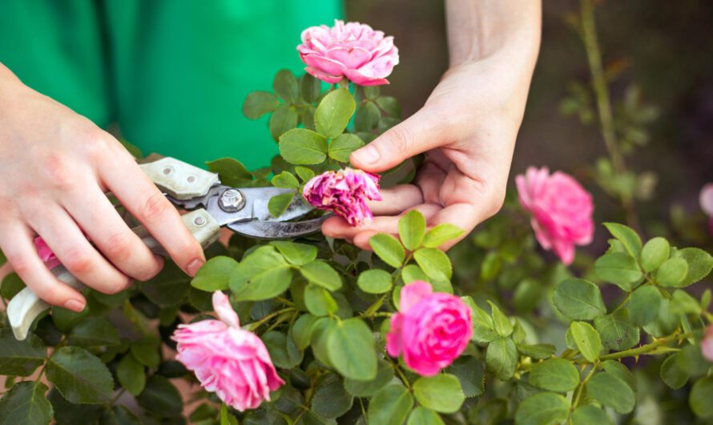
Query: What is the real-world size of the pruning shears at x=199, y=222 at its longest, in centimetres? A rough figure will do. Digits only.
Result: 19
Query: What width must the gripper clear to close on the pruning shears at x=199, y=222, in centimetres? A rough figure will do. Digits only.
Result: 6
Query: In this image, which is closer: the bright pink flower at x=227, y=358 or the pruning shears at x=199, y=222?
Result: bright pink flower
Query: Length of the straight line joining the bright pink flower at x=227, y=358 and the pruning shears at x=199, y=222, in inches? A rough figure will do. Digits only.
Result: 5
